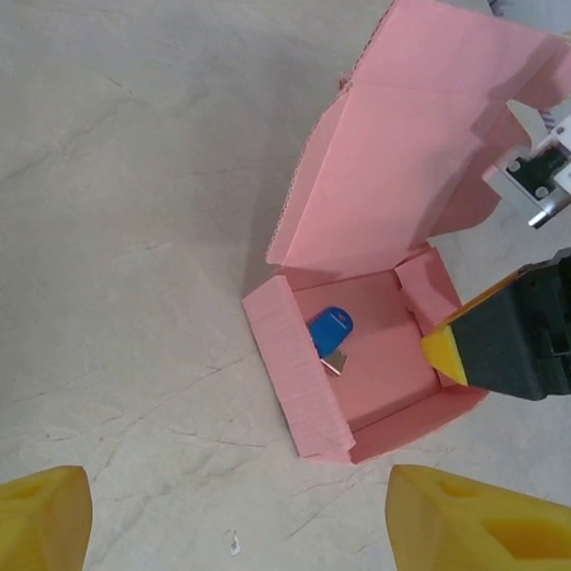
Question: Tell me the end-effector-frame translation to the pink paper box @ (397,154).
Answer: Move the gripper 8.9 cm right, 2.8 cm up and 21.1 cm forward.

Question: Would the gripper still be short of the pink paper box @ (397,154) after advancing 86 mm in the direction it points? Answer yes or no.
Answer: yes

